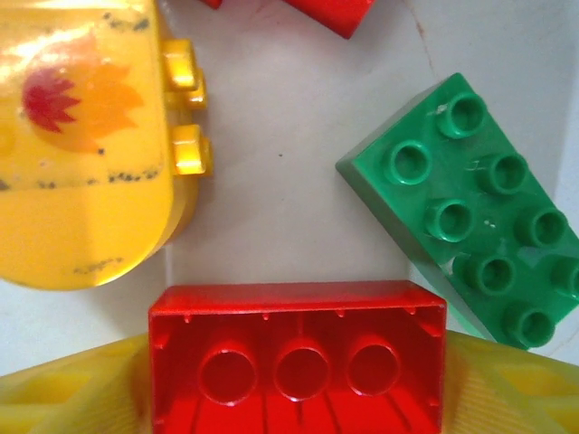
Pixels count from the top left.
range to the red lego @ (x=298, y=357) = 7.6 cm
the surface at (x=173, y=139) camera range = 6.3 cm
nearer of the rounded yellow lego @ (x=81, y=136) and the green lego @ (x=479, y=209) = The rounded yellow lego
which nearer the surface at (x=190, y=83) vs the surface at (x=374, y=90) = The surface at (x=190, y=83)
